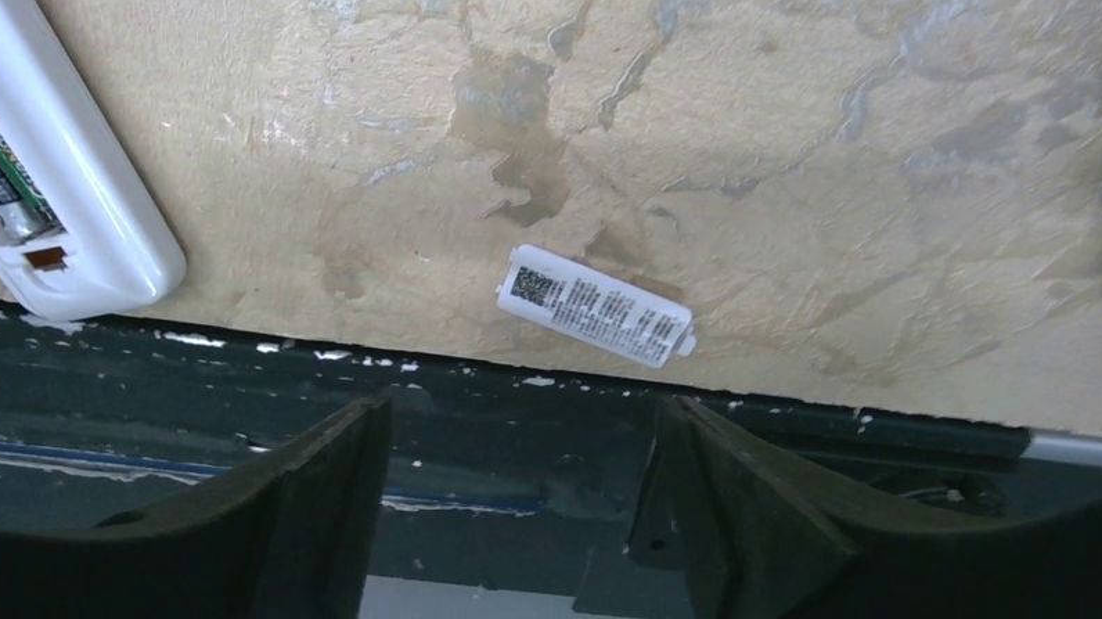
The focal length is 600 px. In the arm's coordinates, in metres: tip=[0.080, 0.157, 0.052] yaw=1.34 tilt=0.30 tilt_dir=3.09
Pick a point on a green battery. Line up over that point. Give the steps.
Green battery: pixel (18, 182)
Spot straight below the gripper: (534, 309)
Error right in the image ≈ -0.130 m
Error up in the image ≈ 0.046 m
Image right, in the arm's axes = (cos(yaw), sin(yaw)) = (cos(1.34), sin(1.34)) = (0.229, 0.973)
Image up, in the arm's axes = (-sin(yaw), cos(yaw)) = (-0.973, 0.229)
Move = error right × image right + error up × image up = -0.130 × (0.229, 0.973) + 0.046 × (-0.973, 0.229) = (-0.075, -0.116) m
Target = tip + move = (0.080, 0.157) + (-0.075, -0.116) = (0.005, 0.041) m
Distance to move = √((-0.075)² + (-0.116)²) = 0.138 m
Lined up before moving (within 0.02 m)? 0.138 ≥ 0.02, so no
